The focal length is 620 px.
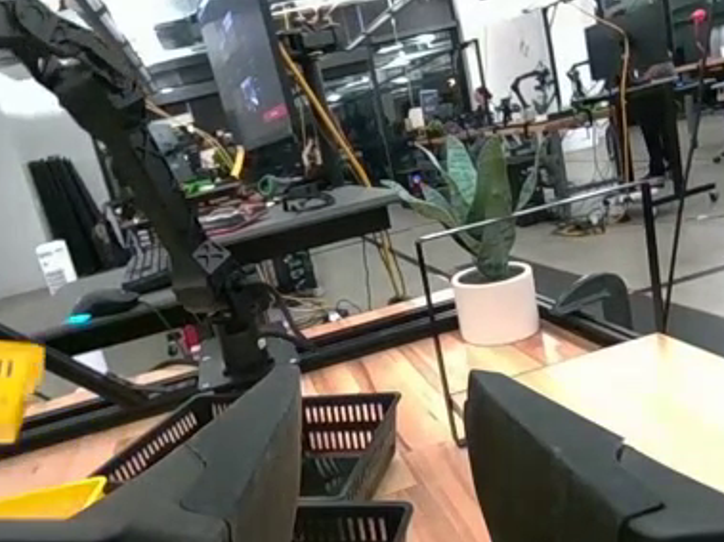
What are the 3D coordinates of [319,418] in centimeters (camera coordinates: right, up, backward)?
(-3.9, -13.7, -56.8)

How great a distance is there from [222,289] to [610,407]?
0.43 metres

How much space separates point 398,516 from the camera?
378mm

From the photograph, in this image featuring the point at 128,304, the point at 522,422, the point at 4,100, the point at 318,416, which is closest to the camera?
the point at 522,422

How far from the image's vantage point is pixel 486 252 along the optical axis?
2.394ft

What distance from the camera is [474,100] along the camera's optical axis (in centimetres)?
495.9

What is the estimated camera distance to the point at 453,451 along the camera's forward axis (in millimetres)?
525

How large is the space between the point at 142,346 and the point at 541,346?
0.69 meters

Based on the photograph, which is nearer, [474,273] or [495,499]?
[495,499]

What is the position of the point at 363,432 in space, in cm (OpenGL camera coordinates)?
(0.1, -14.5, -55.4)

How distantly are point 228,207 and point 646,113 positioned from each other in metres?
3.69

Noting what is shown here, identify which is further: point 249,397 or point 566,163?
point 566,163

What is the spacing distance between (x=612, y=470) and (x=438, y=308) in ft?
2.61

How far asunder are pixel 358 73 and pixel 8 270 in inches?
118.52

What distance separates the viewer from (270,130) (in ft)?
4.30

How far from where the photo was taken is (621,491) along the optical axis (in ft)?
0.21

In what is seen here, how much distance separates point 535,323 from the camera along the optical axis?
2.441 ft

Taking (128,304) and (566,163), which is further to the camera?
(566,163)

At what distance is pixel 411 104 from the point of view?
4917 millimetres

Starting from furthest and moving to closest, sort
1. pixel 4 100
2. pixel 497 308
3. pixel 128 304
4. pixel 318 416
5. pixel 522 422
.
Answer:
pixel 4 100
pixel 128 304
pixel 497 308
pixel 318 416
pixel 522 422

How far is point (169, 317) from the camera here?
104.7 cm

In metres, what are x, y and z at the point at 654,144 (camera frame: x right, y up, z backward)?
(1.977, 0.859, -4.287)

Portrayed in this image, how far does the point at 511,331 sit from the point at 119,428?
477mm
